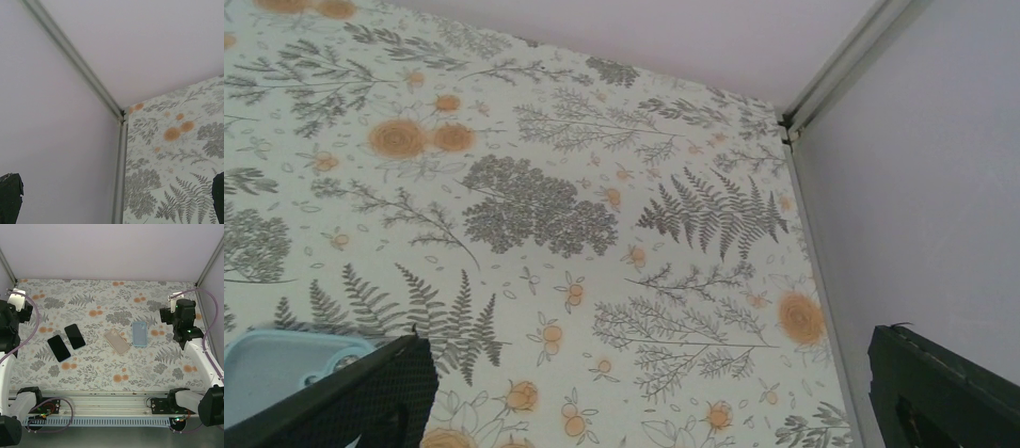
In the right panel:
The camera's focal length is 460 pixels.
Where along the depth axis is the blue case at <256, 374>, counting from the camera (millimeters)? 252
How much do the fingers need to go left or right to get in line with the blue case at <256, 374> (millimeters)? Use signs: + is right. -222
